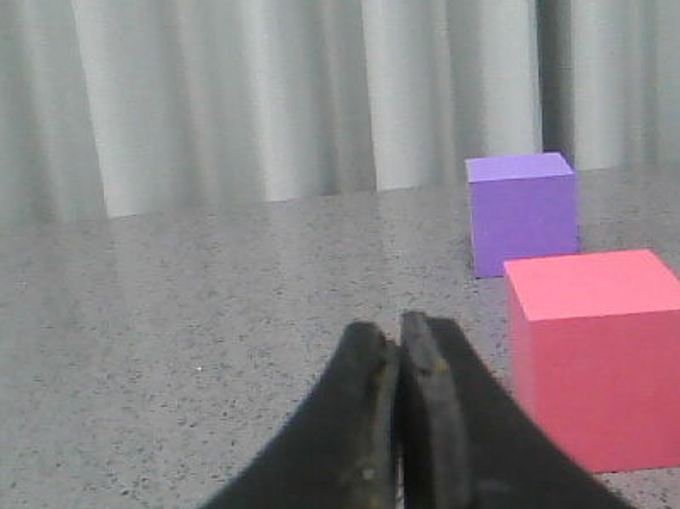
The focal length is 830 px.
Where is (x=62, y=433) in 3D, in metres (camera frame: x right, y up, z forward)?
(-0.118, -0.076, 0.377)

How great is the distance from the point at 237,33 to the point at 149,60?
0.256 ft

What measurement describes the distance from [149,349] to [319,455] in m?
0.38

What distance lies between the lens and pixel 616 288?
30.0 cm

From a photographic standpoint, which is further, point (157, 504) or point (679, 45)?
point (679, 45)

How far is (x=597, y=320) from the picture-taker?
28.2 centimetres

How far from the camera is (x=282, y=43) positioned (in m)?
0.69

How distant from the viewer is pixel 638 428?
0.29m

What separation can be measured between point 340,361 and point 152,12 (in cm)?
64.6

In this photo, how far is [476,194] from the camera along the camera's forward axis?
475 millimetres

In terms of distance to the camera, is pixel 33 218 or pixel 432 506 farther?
pixel 33 218

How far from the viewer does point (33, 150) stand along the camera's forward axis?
2.426 ft

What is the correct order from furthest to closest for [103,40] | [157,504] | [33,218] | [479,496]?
[33,218] > [103,40] > [157,504] > [479,496]

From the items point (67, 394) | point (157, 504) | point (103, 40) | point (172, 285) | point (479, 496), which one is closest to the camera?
point (479, 496)

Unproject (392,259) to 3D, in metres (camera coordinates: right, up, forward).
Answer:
(0.034, -0.003, 0.542)

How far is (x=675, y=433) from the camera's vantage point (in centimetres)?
29.4

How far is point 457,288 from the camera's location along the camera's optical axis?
48.1 centimetres

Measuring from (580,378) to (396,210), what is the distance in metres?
0.37

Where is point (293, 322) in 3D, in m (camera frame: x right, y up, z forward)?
(-0.025, -0.037, 0.460)

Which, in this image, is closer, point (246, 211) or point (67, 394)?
point (67, 394)

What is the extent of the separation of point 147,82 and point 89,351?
319 millimetres

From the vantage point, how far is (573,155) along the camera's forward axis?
723 millimetres

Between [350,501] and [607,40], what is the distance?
2.220 ft
